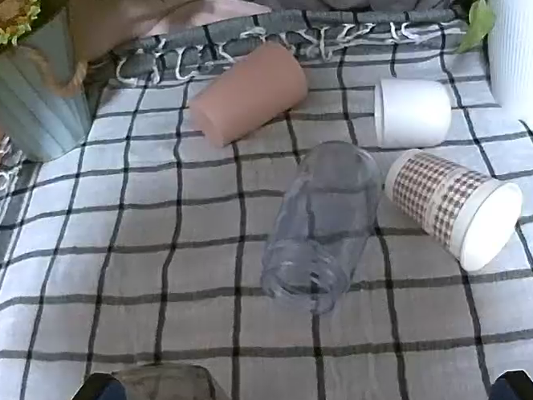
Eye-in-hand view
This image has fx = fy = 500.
- Guess the length of the houndstooth paper cup at (466, 209). Give it in centimeters. Answer in JSON.
- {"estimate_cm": 10.8}
- For this image, determine the depth of the houndstooth paper cup at (466, 209). Give it in centimeters. Answer in JSON.
- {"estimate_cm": 33.1}
- Edge to edge, how wide is the houndstooth paper cup at (466, 209)? Give it in centimeters. Answer in JSON.
- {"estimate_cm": 5.9}
- How much distance separates the camera from the sunflower pot at (42, 122)? Give it in centimeters. Answer in JSON.
- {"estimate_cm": 48.0}
- depth of the white cup at (412, 111)
Give it in centimeters. Answer in JSON.
- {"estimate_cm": 42.1}
